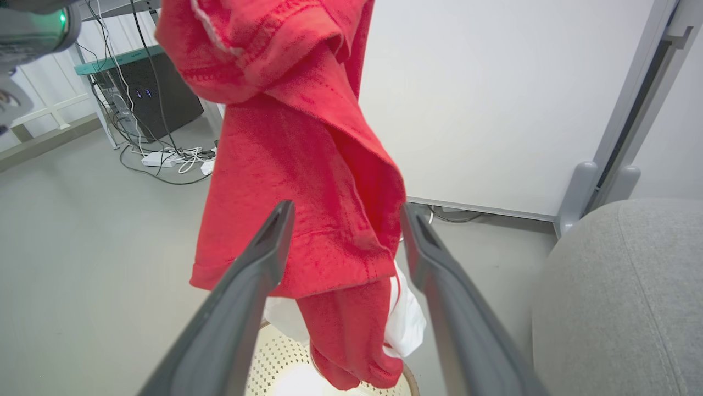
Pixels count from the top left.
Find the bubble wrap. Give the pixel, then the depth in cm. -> This photo doesn't show any bubble wrap.
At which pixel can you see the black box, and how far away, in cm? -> [164, 99], 178 cm
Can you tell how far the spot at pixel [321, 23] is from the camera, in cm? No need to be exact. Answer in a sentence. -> The z-distance from the camera to the spot at pixel [321, 23] is 8 cm.
